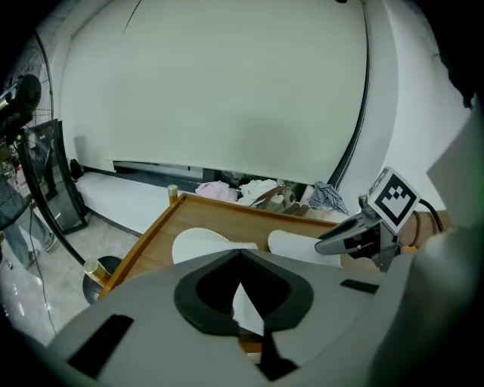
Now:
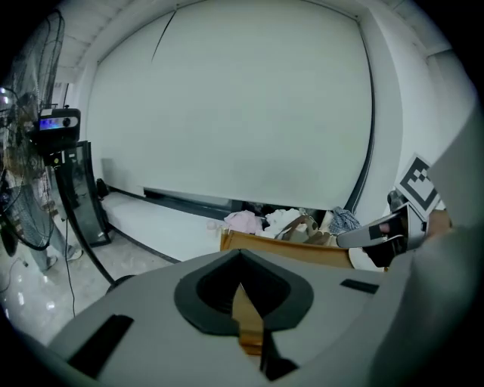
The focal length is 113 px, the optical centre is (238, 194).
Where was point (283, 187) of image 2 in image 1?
[260, 154]
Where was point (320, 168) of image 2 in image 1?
[302, 136]
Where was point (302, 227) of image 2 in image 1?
[278, 199]
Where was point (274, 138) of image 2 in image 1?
[250, 98]
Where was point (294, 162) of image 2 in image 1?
[272, 126]
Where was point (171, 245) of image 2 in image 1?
[142, 221]
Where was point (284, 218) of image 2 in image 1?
[259, 189]
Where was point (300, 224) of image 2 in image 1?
[276, 195]
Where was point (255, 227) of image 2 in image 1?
[228, 198]
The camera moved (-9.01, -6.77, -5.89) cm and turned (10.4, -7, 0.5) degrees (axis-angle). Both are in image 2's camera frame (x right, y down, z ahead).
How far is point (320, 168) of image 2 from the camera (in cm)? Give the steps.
Match in image 1: (302, 136)
Lens distortion: too large to triangulate
Estimated depth ≈ 62.6 cm
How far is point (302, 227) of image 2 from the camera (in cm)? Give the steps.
Match in image 1: (278, 199)
Lens distortion: too large to triangulate
Estimated depth ≈ 59.7 cm
